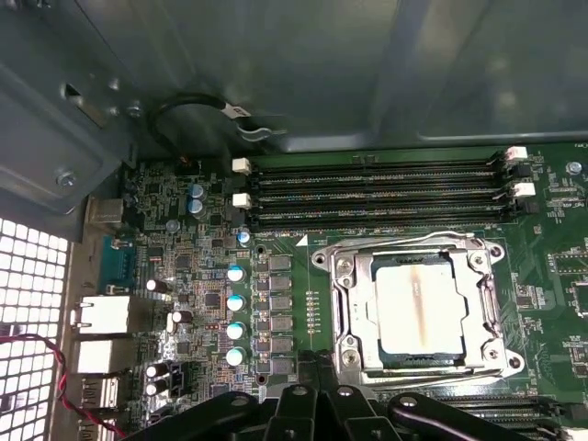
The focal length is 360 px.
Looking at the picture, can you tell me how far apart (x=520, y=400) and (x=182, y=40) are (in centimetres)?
21.6

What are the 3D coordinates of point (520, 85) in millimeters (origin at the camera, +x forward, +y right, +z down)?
(160, 101, -62)

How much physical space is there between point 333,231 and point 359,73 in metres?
0.083

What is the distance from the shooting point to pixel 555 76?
0.155 metres

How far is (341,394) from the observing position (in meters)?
0.110

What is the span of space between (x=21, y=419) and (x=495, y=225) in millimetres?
234

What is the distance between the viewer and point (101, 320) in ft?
0.537

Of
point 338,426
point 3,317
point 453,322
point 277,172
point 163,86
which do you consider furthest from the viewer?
point 277,172

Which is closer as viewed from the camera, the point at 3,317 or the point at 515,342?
the point at 3,317

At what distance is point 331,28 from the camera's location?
12.7 centimetres

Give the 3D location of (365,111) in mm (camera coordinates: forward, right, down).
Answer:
(180, 35, -56)

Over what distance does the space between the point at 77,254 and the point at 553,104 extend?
0.240 metres

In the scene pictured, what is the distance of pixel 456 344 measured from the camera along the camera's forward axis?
0.176m

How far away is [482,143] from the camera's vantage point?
20.8 cm

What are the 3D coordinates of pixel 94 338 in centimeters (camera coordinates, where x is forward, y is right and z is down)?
(16.5, -9.2, 5.2)

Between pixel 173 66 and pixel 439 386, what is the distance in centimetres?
18.8

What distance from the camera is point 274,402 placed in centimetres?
11.2

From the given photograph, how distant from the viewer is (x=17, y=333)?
0.135m

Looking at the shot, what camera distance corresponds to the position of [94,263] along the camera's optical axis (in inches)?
7.16

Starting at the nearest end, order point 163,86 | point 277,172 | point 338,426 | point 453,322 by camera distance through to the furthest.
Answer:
point 338,426 → point 163,86 → point 453,322 → point 277,172

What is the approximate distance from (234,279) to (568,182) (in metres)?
0.193

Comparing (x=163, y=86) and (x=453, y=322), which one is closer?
(x=163, y=86)

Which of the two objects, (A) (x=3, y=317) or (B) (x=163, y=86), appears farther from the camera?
(B) (x=163, y=86)
